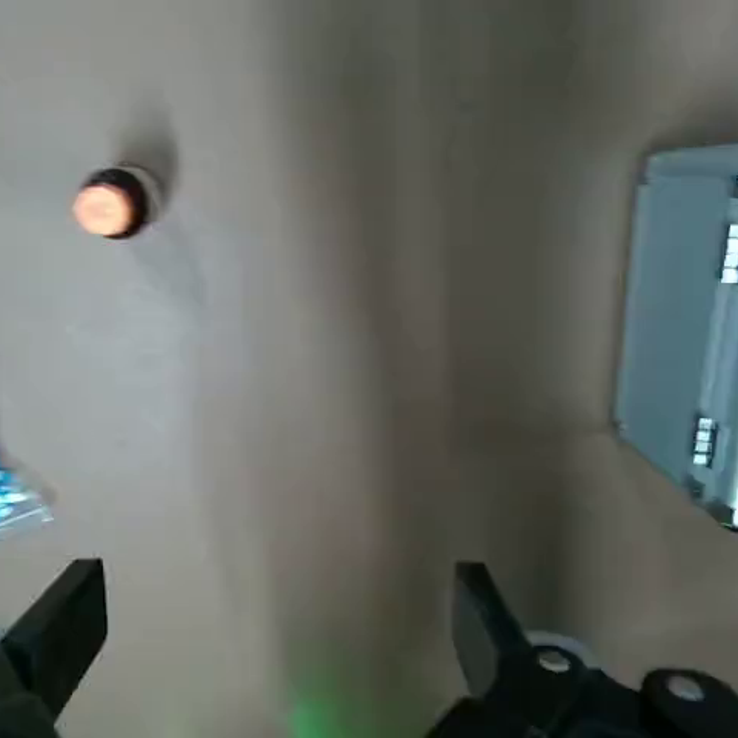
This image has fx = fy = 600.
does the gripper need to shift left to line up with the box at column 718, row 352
no
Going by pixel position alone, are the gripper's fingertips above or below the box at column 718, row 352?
below
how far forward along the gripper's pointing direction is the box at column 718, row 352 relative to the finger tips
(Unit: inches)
approximately 9.7 in
